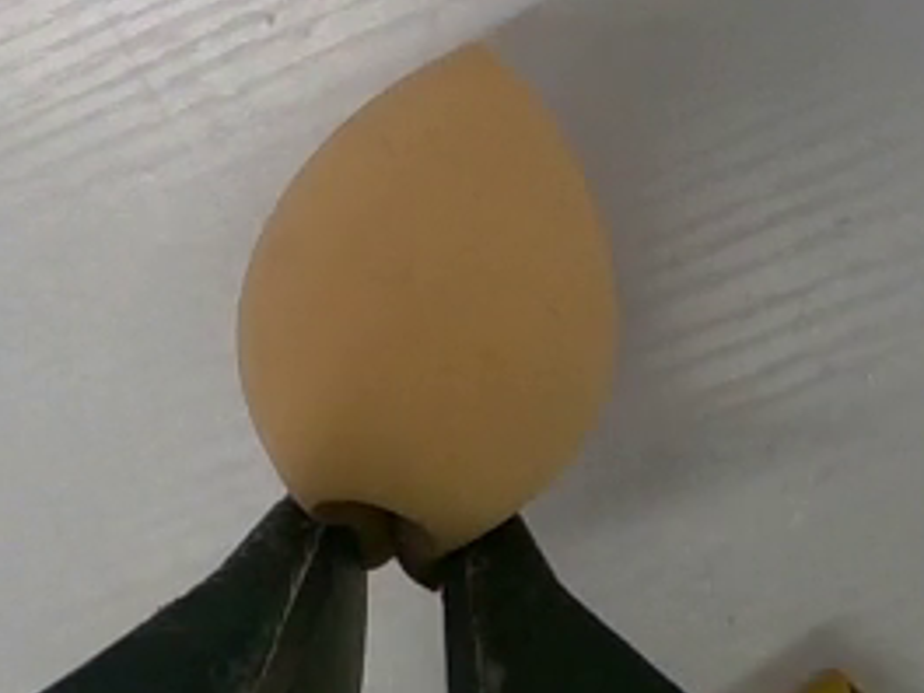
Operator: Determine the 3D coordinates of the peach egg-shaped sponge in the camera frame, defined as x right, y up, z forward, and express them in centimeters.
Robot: (-0.3, 0.3, 12.8)
